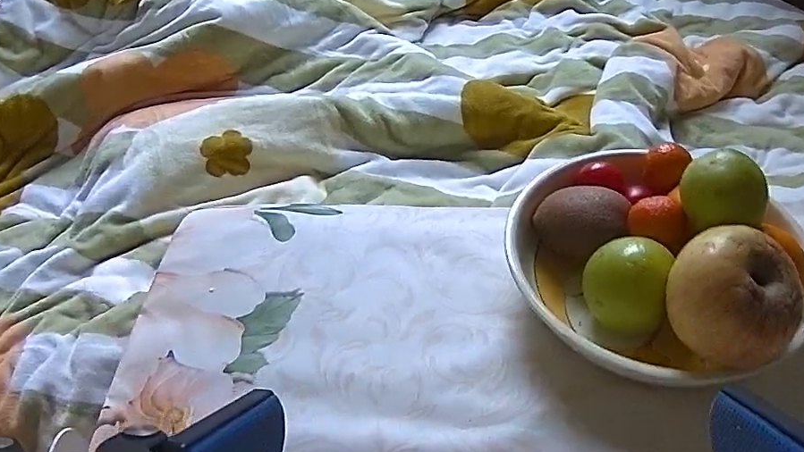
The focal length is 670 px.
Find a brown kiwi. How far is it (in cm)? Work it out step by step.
Pixel: (579, 219)
Edges: (539, 247), (618, 193)
Span in pixels = √((618 − 539)² + (247 − 193)²) = 96 px
Actual span ≈ 6.0 cm
Distance from the camera = focal length × actual span ÷ span in pixels = 670 × 6.0 ÷ 96 = 41.9 cm
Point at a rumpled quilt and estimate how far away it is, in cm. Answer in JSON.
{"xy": [157, 121], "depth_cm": 78.4}
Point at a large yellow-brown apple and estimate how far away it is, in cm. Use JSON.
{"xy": [736, 295], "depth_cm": 29.7}
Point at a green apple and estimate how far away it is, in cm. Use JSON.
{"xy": [723, 188], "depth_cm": 35.3}
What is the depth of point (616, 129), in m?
0.749
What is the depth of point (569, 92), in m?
0.923
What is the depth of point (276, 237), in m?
0.433
